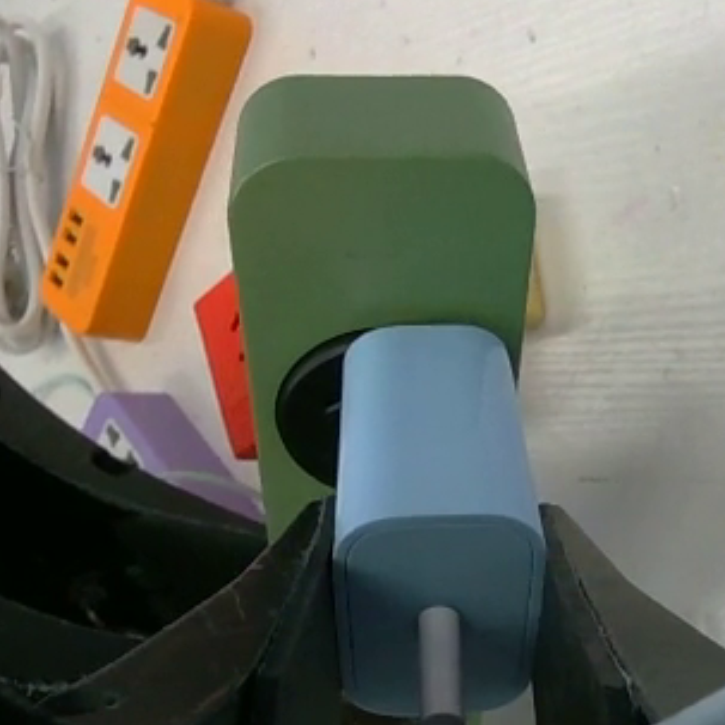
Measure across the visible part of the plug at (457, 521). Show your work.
Real size ~ 2.6 cm
Opposite edges: (336, 521), (537, 521)
Size in the image = 537 - 336 = 201 px
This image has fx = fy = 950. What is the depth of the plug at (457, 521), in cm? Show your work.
Depth = focal length * real size / size in the image = 950 * 2.6 / 201 = 12.3 cm
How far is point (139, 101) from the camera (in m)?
0.398
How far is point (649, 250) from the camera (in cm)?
28.2
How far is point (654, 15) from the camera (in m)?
0.284
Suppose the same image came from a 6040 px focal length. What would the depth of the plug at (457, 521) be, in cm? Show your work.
Depth = focal length * real size / size in the image = 6040 * 2.6 / 201 = 78.1 cm
